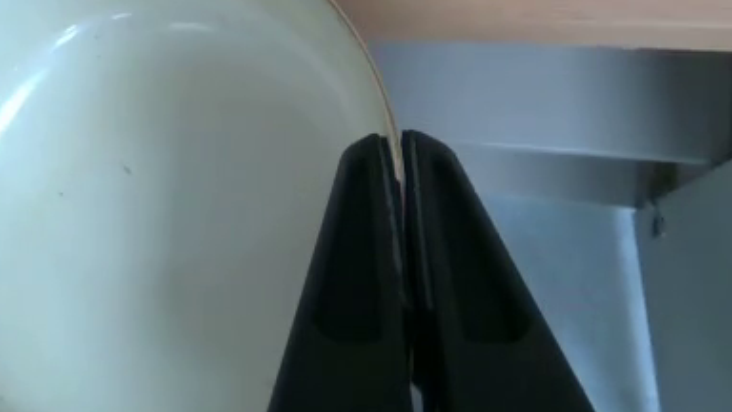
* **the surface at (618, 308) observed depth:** 90.2 centimeters.
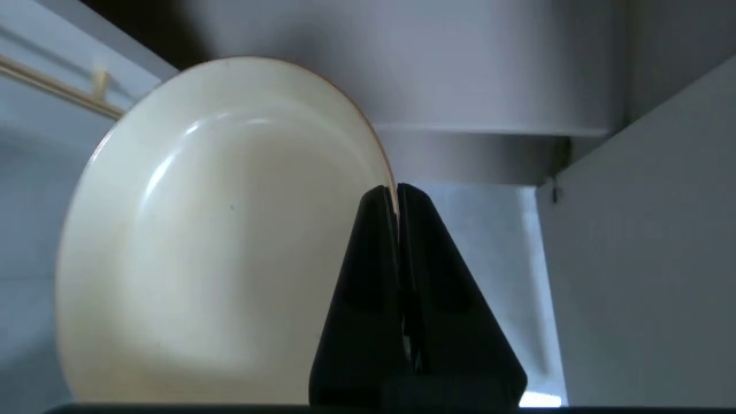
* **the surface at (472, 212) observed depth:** 80.1 centimeters.
